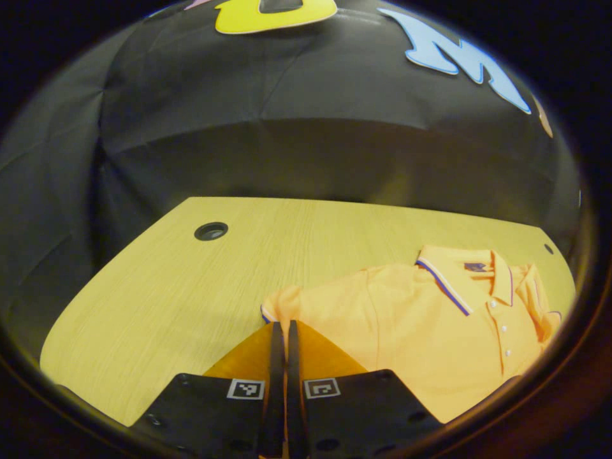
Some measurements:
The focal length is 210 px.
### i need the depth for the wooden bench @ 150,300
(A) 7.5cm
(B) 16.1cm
(B) 16.1cm

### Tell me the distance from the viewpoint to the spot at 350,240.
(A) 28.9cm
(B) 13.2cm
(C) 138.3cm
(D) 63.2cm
(A) 28.9cm

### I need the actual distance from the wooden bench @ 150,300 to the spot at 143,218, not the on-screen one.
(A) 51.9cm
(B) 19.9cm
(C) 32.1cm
(A) 51.9cm

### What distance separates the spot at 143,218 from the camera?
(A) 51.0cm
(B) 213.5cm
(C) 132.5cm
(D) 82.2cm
(A) 51.0cm

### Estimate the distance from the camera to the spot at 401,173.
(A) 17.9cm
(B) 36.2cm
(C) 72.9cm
(B) 36.2cm

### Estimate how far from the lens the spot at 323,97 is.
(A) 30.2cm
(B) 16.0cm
(A) 30.2cm

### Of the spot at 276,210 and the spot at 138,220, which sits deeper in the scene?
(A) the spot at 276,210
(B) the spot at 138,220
(B) the spot at 138,220

